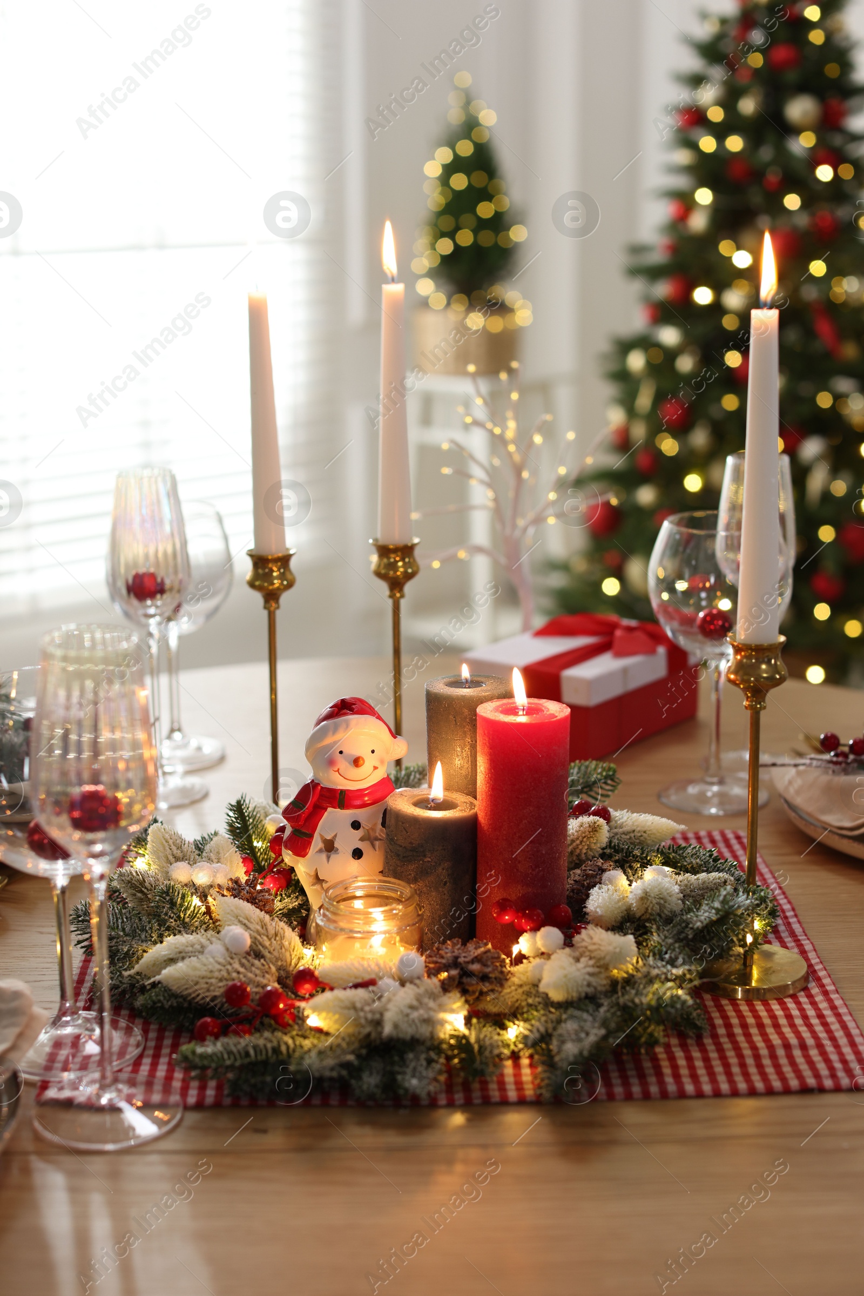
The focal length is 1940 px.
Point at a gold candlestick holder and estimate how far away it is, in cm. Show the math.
Pixel: (764, 959)
Endpoints: (754, 645), (762, 998)
Size in pixels = sqrt((762 - 754)^2 + (998 - 645)^2) = 353 px
True size: about 18.2 cm
Distance = focal length * true size / size in pixels = 1940 * 18.2 / 353 = 100.0 cm
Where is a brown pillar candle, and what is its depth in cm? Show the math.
Pixel: (436, 858)
Endpoints: (419, 788), (453, 939)
Size in pixels = sqrt((453 - 419)^2 + (939 - 788)^2) = 155 px
True size: about 7.9 cm
Distance = focal length * true size / size in pixels = 1940 * 7.9 / 155 = 98.9 cm
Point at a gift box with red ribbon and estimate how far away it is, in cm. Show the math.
Pixel: (600, 677)
Endpoints: (468, 653), (696, 703)
Size in pixels = sqrt((696 - 468)^2 + (703 - 653)^2) = 233 px
True size: about 16.9 cm
Distance = focal length * true size / size in pixels = 1940 * 16.9 / 233 = 140.7 cm
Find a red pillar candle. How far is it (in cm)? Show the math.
Pixel: (521, 809)
Endpoints: (508, 954), (521, 682)
Size in pixels = sqrt((521 - 508)^2 + (954 - 682)^2) = 272 px
True size: about 13.8 cm
Distance = focal length * true size / size in pixels = 1940 * 13.8 / 272 = 98.4 cm
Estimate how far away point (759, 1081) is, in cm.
93.5
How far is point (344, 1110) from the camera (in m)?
0.92
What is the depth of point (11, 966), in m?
1.05
